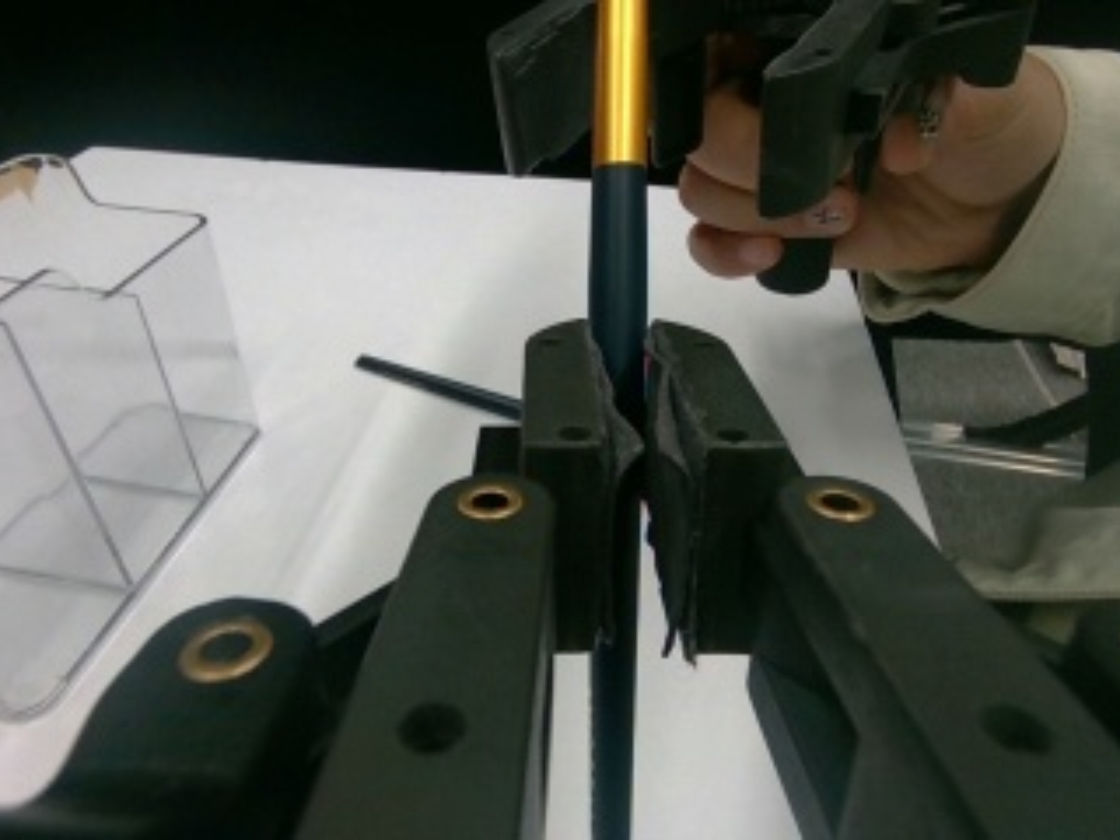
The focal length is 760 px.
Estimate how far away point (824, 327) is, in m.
0.367
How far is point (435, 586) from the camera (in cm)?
6.4
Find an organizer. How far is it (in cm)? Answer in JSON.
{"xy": [43, 425], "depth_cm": 18.4}
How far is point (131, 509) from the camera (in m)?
0.221
